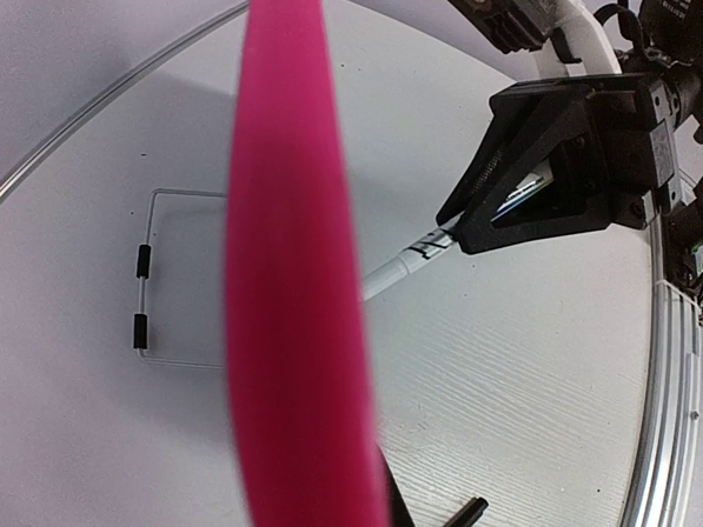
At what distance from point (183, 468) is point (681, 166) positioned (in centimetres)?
86.5

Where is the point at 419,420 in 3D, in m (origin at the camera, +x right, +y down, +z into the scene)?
(0.054, 0.126, 0.302)

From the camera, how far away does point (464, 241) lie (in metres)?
0.159

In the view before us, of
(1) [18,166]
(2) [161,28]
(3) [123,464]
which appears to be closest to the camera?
(3) [123,464]

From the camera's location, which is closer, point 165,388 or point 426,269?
point 165,388

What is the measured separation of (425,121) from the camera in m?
0.470

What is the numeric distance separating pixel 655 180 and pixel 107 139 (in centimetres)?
46.6

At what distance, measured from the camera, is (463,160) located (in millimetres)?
451

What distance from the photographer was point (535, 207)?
172 millimetres

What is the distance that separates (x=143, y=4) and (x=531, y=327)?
58.7 cm

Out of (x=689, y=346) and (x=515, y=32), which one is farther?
(x=689, y=346)

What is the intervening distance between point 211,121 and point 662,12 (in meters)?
0.413

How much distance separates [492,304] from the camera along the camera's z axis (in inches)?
14.43

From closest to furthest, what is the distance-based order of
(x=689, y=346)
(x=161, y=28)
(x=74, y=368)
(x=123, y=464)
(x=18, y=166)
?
(x=123, y=464), (x=74, y=368), (x=18, y=166), (x=689, y=346), (x=161, y=28)

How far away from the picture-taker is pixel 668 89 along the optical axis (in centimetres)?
15.6

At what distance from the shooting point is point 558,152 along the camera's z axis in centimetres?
16.1

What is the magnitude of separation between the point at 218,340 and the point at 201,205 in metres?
0.130

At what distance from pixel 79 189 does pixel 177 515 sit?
0.308 meters

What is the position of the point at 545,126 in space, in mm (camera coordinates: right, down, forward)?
(81, -56, 146)

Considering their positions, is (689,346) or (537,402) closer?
(537,402)

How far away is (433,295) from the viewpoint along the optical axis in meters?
0.357

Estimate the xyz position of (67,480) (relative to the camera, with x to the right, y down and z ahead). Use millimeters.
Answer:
(-212, 165, 218)

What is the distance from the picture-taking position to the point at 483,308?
36.2 centimetres
